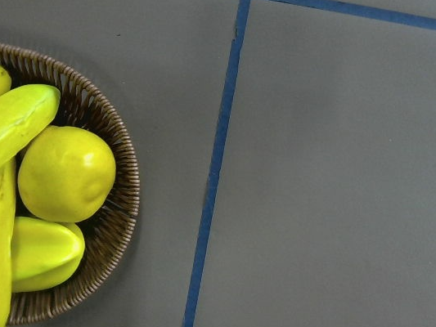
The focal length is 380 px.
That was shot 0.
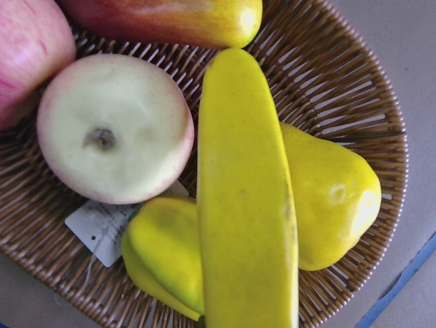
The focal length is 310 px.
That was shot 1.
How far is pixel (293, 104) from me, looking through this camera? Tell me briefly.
About 0.240 m from the camera.
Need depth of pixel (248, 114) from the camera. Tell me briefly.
Approximately 0.117 m.
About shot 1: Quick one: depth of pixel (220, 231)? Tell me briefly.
Depth: 0.102 m.
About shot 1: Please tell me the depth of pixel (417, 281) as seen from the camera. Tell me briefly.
0.279 m or so.
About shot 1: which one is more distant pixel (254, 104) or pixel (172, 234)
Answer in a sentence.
Pixel (172, 234), it's more distant.
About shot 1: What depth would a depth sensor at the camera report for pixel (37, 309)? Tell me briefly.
Looks like 0.254 m.
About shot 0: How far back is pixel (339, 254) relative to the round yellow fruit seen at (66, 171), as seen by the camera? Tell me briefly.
Approximately 0.090 m.
